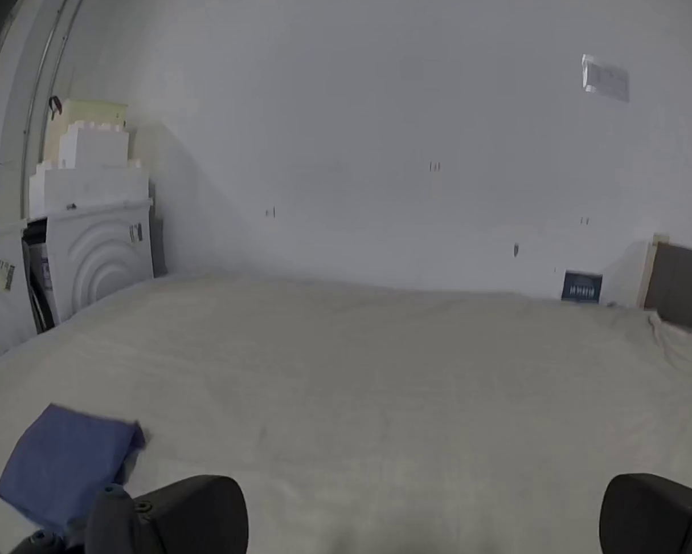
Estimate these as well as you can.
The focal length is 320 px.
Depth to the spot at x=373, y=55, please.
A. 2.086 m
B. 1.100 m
B
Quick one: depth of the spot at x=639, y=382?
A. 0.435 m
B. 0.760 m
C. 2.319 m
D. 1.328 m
A
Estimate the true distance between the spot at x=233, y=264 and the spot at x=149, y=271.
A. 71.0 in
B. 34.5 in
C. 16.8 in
C
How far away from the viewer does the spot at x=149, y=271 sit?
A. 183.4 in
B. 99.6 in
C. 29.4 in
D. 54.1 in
D
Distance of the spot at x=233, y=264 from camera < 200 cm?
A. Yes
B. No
A
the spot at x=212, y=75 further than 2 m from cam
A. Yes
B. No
B
